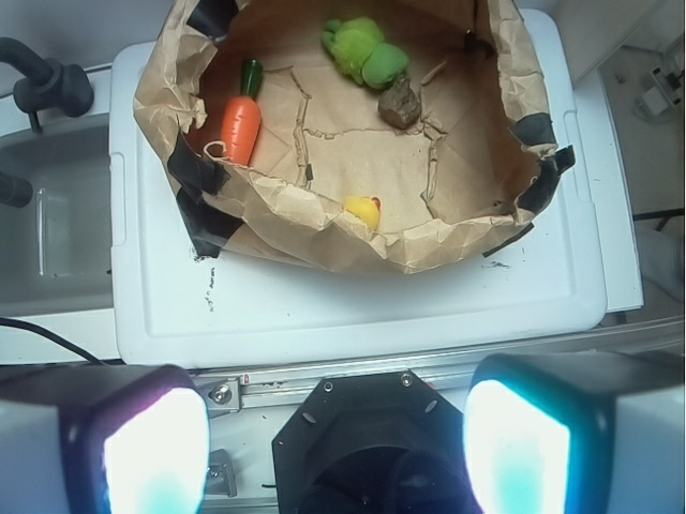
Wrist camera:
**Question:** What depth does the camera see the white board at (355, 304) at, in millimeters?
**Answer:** Around 294 mm.

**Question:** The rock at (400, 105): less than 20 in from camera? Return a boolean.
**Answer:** true

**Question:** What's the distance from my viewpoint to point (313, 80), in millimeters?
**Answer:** Maybe 307 mm.

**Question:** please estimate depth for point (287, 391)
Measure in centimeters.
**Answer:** It's roughly 29.3 cm from the lens.

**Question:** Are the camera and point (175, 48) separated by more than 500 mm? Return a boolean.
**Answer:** false

